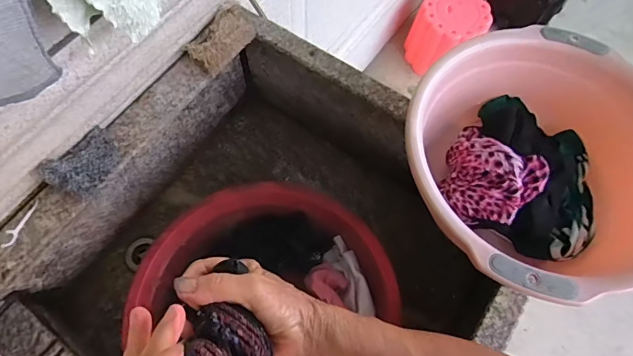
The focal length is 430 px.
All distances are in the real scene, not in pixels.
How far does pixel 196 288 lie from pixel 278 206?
1.247ft

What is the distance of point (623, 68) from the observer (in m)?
0.523

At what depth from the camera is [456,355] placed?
1.116 ft

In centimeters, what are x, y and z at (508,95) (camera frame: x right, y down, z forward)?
(27.8, -11.9, 62.4)

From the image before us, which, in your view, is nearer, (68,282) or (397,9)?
(68,282)

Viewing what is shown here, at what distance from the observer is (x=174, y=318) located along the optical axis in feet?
0.864

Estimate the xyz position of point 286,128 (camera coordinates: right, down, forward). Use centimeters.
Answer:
(-5.8, -9.8, 84.8)

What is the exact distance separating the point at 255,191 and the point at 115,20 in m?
0.324

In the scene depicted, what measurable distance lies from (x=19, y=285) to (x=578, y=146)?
809mm

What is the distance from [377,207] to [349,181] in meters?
0.072

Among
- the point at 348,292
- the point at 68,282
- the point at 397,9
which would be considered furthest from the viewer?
the point at 397,9

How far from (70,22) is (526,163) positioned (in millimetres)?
499

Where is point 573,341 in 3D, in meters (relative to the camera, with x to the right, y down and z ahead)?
(0.742, 0.473, 1.247)

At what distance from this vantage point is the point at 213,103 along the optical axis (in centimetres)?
79.5

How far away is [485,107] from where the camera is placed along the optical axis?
2.039ft

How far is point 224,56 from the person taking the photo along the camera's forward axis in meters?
0.641

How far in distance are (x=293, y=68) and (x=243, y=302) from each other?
49.0 centimetres

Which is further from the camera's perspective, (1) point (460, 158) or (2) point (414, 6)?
(2) point (414, 6)

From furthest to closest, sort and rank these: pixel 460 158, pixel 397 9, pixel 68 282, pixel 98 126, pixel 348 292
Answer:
pixel 397 9, pixel 68 282, pixel 348 292, pixel 98 126, pixel 460 158

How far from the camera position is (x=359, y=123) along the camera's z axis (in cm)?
73.6

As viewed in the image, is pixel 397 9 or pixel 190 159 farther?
pixel 397 9

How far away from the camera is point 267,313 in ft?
1.050

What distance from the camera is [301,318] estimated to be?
0.330 m
